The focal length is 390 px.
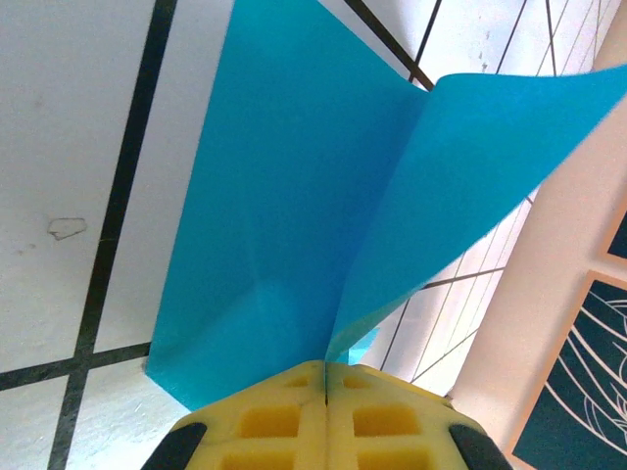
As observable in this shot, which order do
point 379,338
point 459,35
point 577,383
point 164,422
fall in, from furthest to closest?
point 577,383 → point 379,338 → point 459,35 → point 164,422

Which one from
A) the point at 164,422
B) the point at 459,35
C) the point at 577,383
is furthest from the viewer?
the point at 577,383

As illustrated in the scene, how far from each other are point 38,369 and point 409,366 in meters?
0.289

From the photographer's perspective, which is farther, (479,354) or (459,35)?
(479,354)

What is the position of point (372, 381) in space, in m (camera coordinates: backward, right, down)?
(-0.077, 0.012, 0.029)

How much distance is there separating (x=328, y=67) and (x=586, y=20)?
40.9cm

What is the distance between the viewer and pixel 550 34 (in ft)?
0.933

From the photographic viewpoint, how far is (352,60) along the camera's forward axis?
0.363ft

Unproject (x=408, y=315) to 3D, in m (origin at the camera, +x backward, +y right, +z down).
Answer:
(-0.261, 0.065, 0.053)

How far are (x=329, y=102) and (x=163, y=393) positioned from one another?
0.303 ft

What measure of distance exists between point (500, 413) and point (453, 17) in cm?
64.9

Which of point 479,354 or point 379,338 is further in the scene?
point 479,354

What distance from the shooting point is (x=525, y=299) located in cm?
60.2

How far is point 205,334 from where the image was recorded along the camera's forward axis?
0.344ft

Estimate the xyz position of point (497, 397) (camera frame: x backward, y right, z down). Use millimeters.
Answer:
(-625, 301, 260)

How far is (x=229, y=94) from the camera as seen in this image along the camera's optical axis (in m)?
0.086

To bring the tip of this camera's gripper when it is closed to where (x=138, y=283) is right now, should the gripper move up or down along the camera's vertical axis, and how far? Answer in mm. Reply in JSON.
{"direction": "up", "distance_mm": 24}

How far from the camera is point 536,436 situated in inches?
23.45

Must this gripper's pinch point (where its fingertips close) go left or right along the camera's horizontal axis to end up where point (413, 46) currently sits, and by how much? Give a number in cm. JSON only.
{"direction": "right", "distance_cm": 3.6}

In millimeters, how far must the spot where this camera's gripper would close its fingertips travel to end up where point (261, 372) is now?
33

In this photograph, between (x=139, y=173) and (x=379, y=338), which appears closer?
(x=139, y=173)

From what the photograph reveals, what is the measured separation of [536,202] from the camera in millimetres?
594

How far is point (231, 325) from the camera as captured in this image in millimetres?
110

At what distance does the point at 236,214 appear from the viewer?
0.099 metres

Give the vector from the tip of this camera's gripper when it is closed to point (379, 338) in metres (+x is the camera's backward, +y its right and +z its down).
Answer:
(-0.137, 0.039, 0.026)

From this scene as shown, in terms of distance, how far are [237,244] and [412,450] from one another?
6.4 centimetres
